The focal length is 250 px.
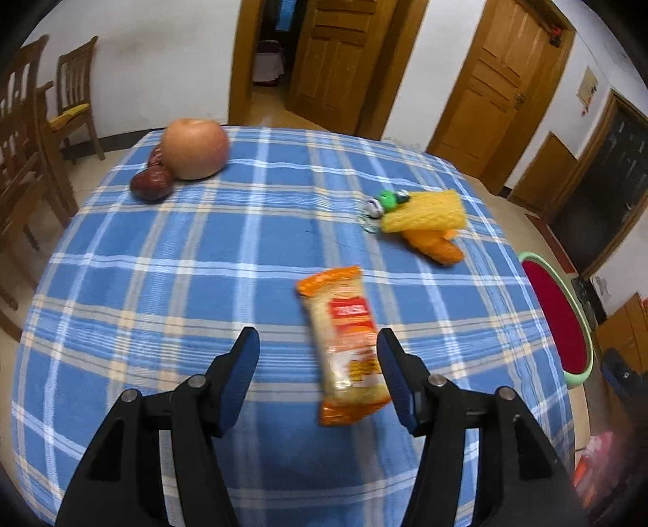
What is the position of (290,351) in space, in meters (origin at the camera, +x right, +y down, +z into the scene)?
(-0.018, 0.051, 0.146)

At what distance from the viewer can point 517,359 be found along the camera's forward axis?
6.66 inches

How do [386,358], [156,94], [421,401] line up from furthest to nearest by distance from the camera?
[156,94], [386,358], [421,401]

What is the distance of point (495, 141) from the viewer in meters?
1.617

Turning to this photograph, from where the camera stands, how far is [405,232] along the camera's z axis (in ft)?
0.699

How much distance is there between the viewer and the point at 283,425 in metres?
0.117

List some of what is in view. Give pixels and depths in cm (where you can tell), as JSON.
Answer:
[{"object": "apple", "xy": [196, 147], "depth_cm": 19.3}, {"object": "table", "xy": [161, 251], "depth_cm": 16.9}, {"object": "snack packet", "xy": [348, 345], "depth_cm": 13.3}, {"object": "foam net", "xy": [425, 211]}]

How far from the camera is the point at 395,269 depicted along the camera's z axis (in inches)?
8.05

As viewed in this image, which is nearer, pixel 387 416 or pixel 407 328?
pixel 387 416

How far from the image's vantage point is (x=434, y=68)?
1028 mm

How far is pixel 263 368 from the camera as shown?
0.136 metres

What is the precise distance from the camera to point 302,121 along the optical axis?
5.973 ft

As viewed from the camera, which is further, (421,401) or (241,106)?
(241,106)

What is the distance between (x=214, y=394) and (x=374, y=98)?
5.620 ft

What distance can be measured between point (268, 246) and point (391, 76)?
1.493 metres

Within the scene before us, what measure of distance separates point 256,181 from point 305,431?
0.228 metres

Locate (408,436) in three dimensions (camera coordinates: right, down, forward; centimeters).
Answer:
(5.4, 10.4, 12.2)

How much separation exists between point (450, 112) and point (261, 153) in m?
1.657
